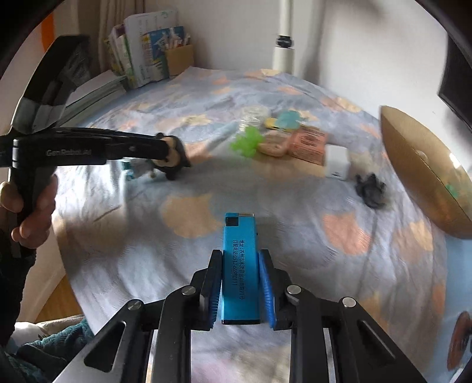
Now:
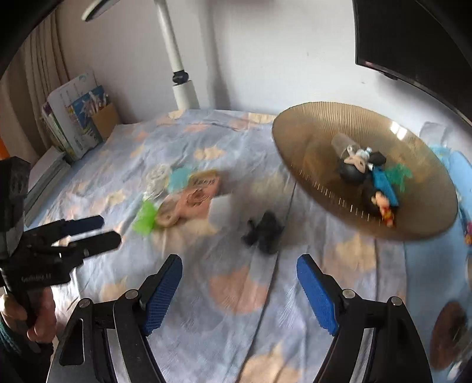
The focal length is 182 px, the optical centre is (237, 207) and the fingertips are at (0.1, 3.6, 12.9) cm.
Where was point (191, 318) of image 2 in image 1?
[302, 251]
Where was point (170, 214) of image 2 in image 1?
[278, 145]
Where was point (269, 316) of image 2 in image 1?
[371, 263]
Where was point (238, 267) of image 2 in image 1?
[347, 212]
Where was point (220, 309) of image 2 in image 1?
[332, 246]
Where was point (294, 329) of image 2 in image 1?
[389, 279]
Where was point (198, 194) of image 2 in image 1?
[311, 138]
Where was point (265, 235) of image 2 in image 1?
[370, 192]
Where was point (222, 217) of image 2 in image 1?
[343, 162]
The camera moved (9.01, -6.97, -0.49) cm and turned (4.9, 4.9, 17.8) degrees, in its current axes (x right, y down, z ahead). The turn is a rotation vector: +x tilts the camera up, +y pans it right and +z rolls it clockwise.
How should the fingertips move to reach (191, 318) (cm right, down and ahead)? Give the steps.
Match in image 1: (302, 251)
Lens distortion: too large to triangulate
Estimated depth ≈ 13.9 cm
Right of the camera ≈ -4.2 cm
Down from the camera ≈ 10.0 cm
From the fingertips = (right, down, depth) − fingertips = (-4.2, 10.0, 13.9) − (0.1, 3.6, 12.9) = (-4.3, 6.4, 1.0) cm
Is that point where the fingertips would close? no
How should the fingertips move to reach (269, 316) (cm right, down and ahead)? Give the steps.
Match in image 1: (371, 263)
Lens distortion: too large to triangulate
Estimated depth ≈ 13.2 cm
Right of the camera ≈ 2.7 cm
Down from the camera ≈ 9.2 cm
From the fingertips = (right, down, depth) − fingertips = (2.7, 9.2, 13.2) − (0.1, 3.6, 12.9) = (2.6, 5.6, 0.3) cm
Is that point where the fingertips would close? no
